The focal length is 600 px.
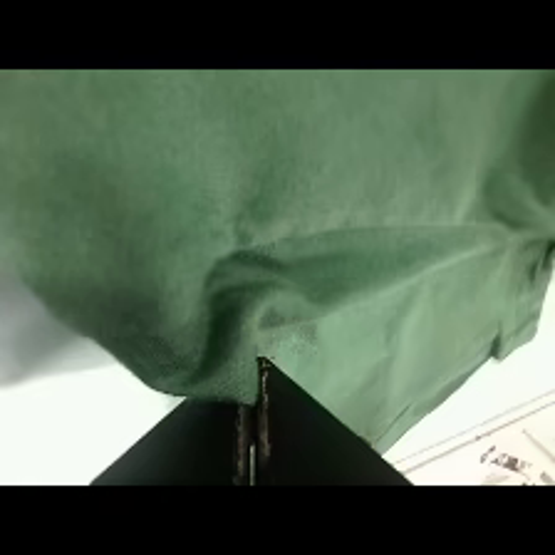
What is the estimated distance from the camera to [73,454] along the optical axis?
0.163 m

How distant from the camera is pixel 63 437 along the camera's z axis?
15.6 cm

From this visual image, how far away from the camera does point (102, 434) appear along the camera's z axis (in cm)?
16.4
